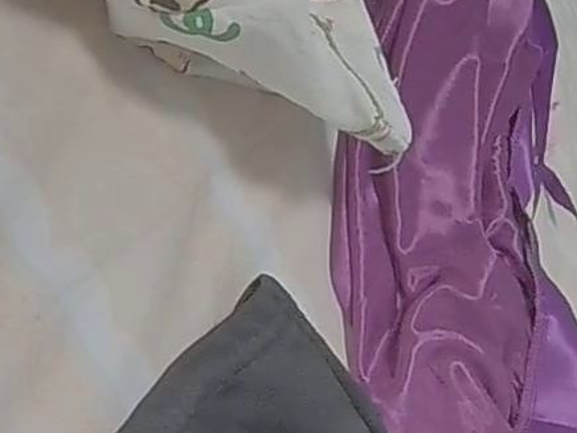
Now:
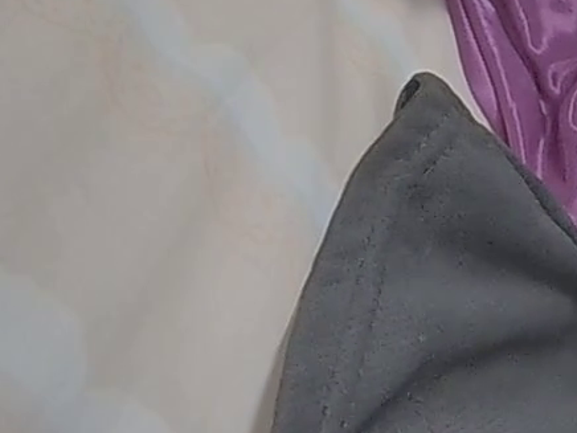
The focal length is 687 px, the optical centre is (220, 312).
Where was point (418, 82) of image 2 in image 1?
[257, 286]
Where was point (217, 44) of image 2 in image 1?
[73, 245]
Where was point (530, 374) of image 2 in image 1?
out of view
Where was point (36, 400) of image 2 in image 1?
out of view
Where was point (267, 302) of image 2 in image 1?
out of view
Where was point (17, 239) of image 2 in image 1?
out of view
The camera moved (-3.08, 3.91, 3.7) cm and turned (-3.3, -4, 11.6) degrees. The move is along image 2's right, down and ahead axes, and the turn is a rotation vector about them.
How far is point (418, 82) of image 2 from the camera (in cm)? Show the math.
Same point in image 1: (257, 286)
Lens distortion: too large to triangulate
Depth by eye ≈ 18.2 cm
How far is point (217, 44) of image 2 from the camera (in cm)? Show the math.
Same point in image 1: (73, 245)
Lens distortion: too large to triangulate
Depth by eye ≈ 15.1 cm
